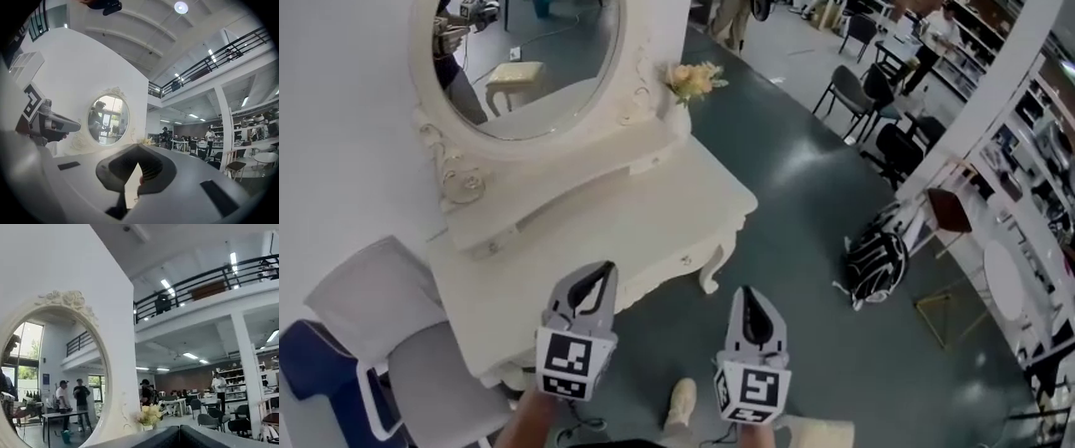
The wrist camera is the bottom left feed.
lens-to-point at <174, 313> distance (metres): 2.78
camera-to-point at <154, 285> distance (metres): 4.65
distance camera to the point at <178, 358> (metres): 4.60
